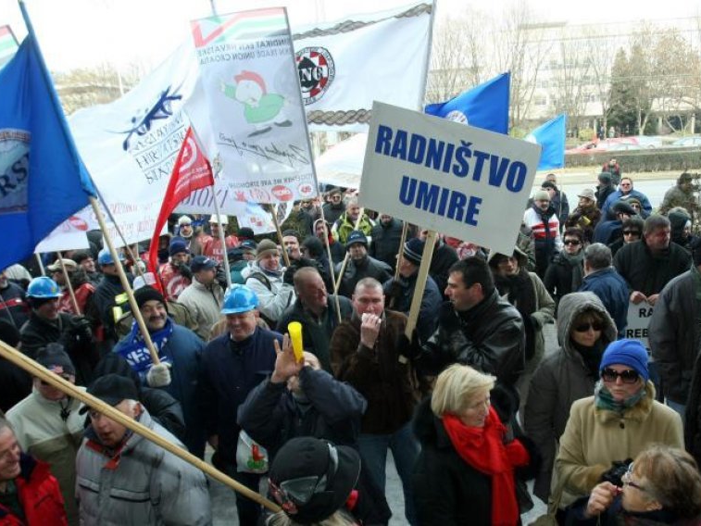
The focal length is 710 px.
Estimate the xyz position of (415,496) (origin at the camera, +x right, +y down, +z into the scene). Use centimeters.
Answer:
(28, 101, 307)

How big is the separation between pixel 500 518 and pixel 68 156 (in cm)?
285

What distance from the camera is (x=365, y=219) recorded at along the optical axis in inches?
439

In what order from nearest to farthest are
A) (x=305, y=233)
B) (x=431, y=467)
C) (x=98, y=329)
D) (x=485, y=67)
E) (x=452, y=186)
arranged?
(x=431, y=467)
(x=452, y=186)
(x=98, y=329)
(x=305, y=233)
(x=485, y=67)

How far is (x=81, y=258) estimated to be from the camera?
29.1ft

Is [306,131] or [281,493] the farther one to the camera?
[306,131]

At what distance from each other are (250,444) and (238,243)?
6304mm

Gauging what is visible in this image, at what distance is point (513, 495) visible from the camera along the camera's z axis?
3075 millimetres

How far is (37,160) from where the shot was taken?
12.7ft

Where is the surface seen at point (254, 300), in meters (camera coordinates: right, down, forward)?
(-0.62, 0.24, 4.53)

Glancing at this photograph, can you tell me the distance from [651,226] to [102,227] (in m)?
4.74

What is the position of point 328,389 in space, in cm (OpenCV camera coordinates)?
(-10, 58, 327)

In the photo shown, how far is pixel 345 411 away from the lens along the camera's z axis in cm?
330

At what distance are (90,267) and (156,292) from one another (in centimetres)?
433

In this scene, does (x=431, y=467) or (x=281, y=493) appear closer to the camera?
(x=281, y=493)

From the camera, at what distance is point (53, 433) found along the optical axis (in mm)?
3886

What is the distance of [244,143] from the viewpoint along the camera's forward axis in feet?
17.8

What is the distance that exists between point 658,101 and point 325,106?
165ft

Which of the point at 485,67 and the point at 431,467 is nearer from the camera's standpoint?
the point at 431,467

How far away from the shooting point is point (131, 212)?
6.21m

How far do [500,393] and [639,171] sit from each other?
38979 mm

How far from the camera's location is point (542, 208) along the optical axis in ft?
32.9

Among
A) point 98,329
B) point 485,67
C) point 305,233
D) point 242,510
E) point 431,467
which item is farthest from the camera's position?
point 485,67
